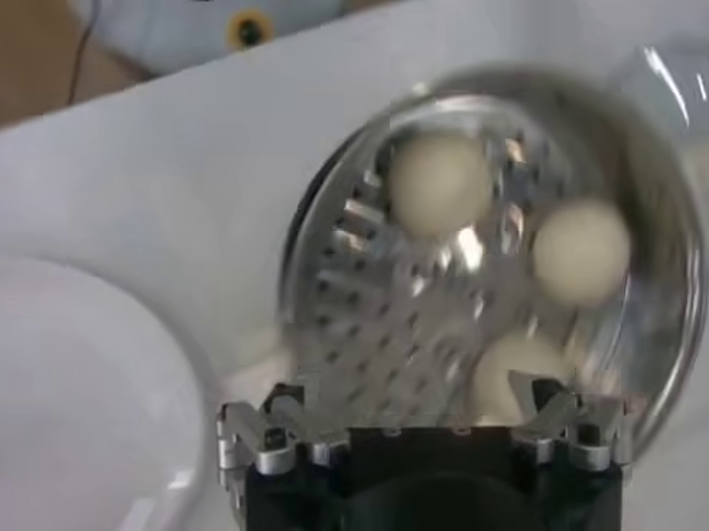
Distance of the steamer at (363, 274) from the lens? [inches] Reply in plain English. The steamer at (363, 274) appears at a camera distance of 13.5in.
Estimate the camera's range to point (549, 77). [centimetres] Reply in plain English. In this image, the depth of point (549, 77) is roughly 28.2cm.
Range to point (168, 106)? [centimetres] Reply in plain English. Relative to the camera, point (168, 106) sits at a depth of 44.7cm.
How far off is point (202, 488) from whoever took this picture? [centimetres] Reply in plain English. Point (202, 488) has a depth from the camera of 48.3cm.
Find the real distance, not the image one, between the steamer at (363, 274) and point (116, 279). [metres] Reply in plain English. The Euclidean distance from the steamer at (363, 274) to point (116, 279) measures 0.250m.
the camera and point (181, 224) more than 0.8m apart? no
